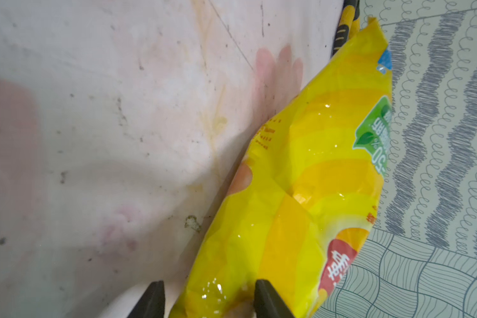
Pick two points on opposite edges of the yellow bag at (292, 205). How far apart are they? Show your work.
Physical size ≈ 8.6 cm
Endpoints: (234, 176), (364, 242)
Size in the image = √((364 - 234)² + (242 - 176)²) = 146 px
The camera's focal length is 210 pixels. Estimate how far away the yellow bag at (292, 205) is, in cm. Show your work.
Distance = focal length × physical size / size in the image = 210 × 8.6 / 146 = 12.4 cm
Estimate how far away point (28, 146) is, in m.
0.06
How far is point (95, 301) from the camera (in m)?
0.09
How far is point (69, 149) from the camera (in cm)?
7.0
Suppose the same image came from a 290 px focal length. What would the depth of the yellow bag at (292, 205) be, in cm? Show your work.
Distance = focal length × physical size / size in the image = 290 × 8.6 / 146 = 17.1 cm
